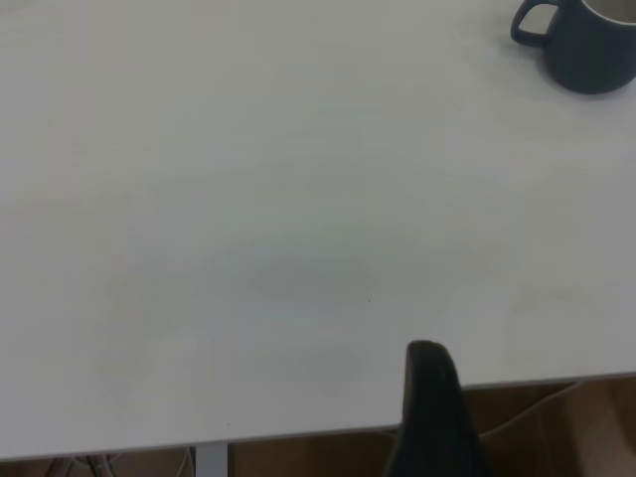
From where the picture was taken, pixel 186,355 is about 472 mm away.
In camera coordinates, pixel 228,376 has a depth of 465 mm.
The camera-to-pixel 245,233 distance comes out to 516 mm.
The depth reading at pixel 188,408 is 456 mm.
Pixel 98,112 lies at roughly 570 mm from the camera.
